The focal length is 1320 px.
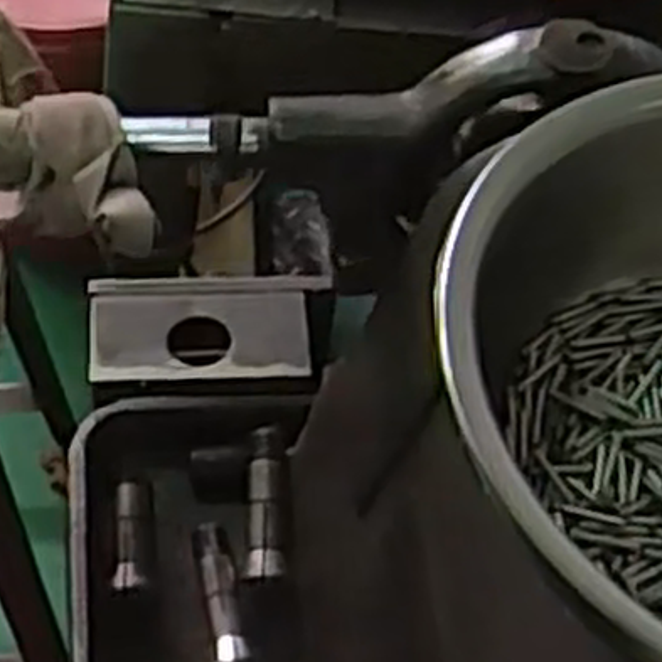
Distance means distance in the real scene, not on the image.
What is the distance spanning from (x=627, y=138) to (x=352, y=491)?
21.9 centimetres

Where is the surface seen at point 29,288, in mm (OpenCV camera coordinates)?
(-280, -39, 1210)

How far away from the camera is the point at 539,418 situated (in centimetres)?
36.5

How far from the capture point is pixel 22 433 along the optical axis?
1390 millimetres

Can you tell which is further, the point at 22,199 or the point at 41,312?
the point at 41,312

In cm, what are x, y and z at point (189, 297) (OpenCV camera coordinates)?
(-7.4, -1.8, 68.9)

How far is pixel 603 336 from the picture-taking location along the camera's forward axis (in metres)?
0.384

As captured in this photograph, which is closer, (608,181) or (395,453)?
(608,181)

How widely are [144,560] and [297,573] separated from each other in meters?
0.073

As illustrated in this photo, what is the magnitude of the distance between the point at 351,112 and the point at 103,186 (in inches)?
3.70

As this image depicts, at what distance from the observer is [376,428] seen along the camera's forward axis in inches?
20.34

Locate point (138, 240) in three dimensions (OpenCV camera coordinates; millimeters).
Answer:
(-68, -32, 466)

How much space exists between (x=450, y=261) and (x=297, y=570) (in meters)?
0.328

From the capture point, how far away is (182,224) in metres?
0.984

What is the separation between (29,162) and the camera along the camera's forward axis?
48.0 centimetres

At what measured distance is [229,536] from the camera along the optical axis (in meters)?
0.649

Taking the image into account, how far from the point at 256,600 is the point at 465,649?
0.666 ft

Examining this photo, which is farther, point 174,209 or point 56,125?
point 174,209

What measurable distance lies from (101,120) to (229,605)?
0.250 meters

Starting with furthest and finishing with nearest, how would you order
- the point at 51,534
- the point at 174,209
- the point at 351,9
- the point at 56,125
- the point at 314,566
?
the point at 51,534 > the point at 174,209 > the point at 351,9 > the point at 314,566 > the point at 56,125

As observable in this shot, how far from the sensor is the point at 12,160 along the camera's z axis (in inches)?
18.81

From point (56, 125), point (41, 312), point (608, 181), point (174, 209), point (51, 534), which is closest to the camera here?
point (608, 181)

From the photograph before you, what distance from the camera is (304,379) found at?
2.177 feet
